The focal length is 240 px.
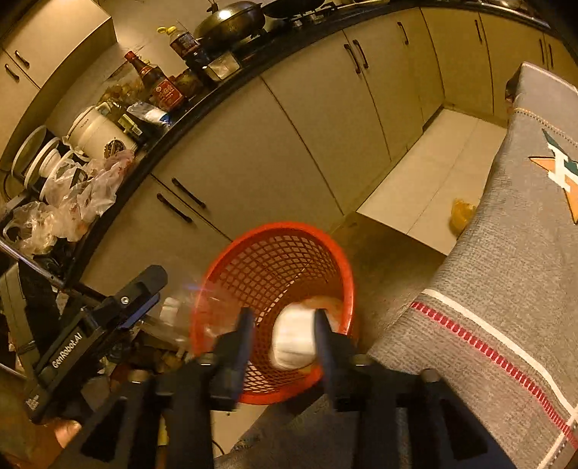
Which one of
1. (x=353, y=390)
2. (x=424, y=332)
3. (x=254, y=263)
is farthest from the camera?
(x=254, y=263)

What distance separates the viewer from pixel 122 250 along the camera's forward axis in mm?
530

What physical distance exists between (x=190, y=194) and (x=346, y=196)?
2.121 feet

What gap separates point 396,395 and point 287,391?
0.456 ft

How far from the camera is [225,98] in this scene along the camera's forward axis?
0.517 m

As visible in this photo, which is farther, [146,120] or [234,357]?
[146,120]

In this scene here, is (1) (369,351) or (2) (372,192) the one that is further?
(2) (372,192)

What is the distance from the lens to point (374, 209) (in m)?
1.041

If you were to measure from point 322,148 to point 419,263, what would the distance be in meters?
0.561

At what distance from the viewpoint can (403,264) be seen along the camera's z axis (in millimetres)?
361

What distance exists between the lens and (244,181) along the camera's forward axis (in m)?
0.671

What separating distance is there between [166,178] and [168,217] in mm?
113

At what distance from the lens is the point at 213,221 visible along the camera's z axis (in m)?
0.669

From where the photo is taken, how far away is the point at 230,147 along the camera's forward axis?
1.954 ft

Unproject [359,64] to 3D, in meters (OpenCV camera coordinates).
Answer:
(0.269, -0.645, 0.678)

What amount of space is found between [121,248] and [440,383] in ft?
2.291

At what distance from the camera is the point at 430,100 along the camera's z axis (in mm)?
1023

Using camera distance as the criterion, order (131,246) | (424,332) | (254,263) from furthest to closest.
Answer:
(131,246) → (254,263) → (424,332)

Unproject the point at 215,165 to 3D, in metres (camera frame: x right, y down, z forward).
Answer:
(-0.197, -0.192, 0.596)

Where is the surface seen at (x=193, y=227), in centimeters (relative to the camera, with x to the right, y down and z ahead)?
(-27.6, -2.3, 64.0)

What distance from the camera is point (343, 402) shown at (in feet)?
0.207

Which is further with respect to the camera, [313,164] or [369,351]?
[313,164]

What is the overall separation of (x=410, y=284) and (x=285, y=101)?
0.590m
